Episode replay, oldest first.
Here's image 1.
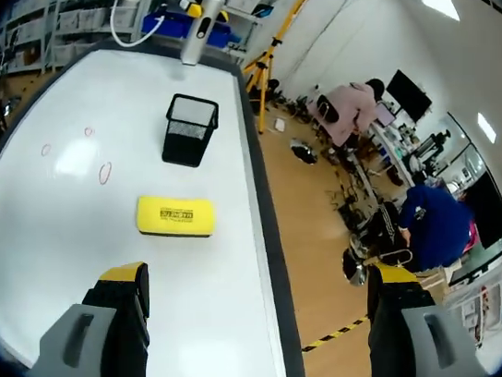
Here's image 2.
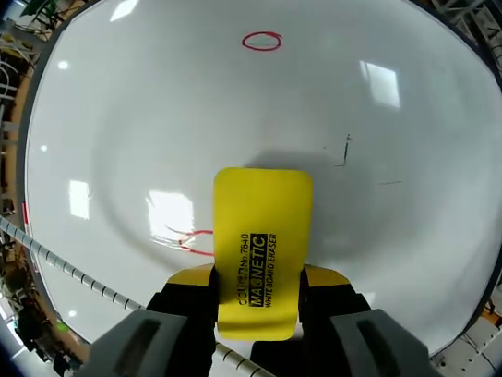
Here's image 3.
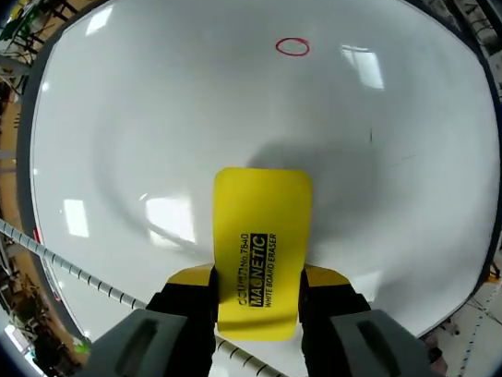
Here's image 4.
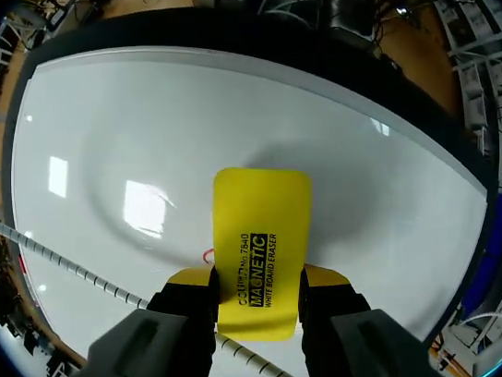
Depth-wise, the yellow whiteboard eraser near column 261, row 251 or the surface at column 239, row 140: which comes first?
yellow whiteboard eraser near column 261, row 251

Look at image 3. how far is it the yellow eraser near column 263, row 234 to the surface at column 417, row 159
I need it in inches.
7

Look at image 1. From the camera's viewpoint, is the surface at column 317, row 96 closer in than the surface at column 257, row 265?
No

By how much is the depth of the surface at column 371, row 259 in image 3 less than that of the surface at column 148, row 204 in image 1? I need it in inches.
3

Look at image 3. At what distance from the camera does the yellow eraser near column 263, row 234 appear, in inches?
3

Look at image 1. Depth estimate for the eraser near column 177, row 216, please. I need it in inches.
10

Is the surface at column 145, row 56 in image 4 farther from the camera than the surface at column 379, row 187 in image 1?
No

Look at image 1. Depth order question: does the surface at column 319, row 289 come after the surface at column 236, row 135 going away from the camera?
Yes

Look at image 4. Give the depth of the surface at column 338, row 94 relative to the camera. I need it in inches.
5

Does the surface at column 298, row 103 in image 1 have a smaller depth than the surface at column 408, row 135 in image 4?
No

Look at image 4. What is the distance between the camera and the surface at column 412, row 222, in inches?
6

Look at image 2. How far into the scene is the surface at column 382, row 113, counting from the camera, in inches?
5

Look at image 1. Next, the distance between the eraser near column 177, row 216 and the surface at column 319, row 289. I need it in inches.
51

